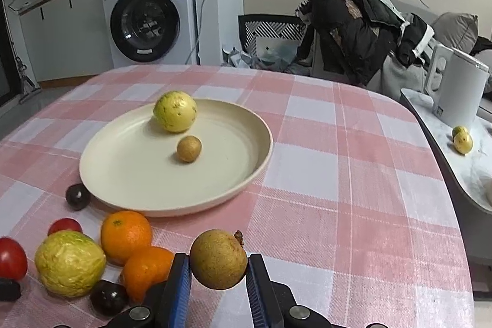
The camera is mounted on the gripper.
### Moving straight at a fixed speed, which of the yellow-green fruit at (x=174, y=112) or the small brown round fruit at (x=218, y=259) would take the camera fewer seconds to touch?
the small brown round fruit

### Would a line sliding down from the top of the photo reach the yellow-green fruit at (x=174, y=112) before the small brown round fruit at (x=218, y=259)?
yes

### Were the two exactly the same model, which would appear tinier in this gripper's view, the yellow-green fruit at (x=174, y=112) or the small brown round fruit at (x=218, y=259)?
the yellow-green fruit

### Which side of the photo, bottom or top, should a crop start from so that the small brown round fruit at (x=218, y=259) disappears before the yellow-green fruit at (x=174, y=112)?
bottom

